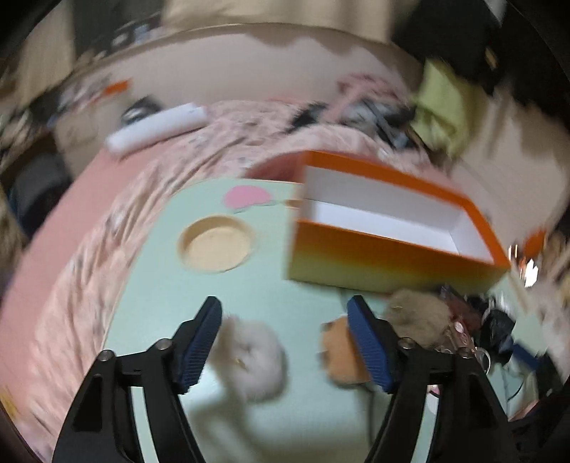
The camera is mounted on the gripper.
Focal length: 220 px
Q1. How much farther into the scene does the surface at (313, 219) lie than the surface at (335, 329)?
A1. Approximately 12.8 centimetres

Q2. How much farther into the scene does the surface at (122, 223) lie than the surface at (311, 242)?
A2. Approximately 22.1 centimetres

Q3. How much farther into the scene does the surface at (430, 191) lie than the surface at (296, 226)?
A3. Approximately 9.4 centimetres

Q4. How far away from the viewer does the surface at (122, 310) sit?
A4. Approximately 15.9 centimetres

